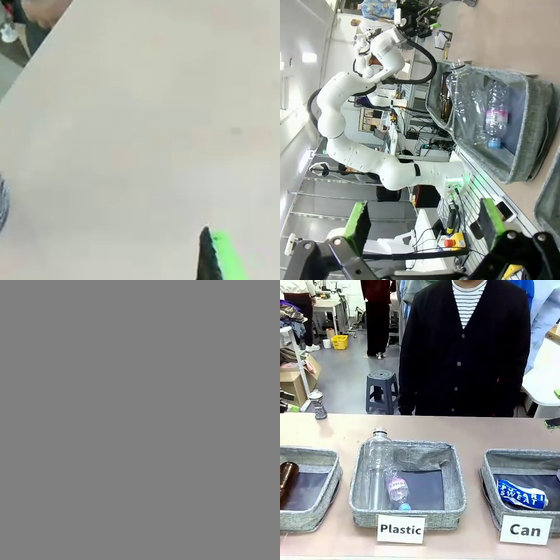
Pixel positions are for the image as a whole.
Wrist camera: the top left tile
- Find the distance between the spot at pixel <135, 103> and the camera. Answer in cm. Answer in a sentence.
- In this image, the depth of the spot at pixel <135, 103> is roughly 33.4 centimeters.
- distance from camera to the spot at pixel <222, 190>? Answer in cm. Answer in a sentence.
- In this image, the depth of the spot at pixel <222, 190> is roughly 30.0 centimeters.
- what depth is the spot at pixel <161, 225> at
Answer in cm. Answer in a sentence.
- The scene depth at the spot at pixel <161, 225> is 28.5 centimeters.
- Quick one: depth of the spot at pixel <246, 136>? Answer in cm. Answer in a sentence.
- From the look of it, the spot at pixel <246, 136> is 32.4 centimeters from the camera.
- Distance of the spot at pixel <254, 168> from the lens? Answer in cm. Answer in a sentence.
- The picture puts the spot at pixel <254, 168> at a depth of 31.1 centimeters.
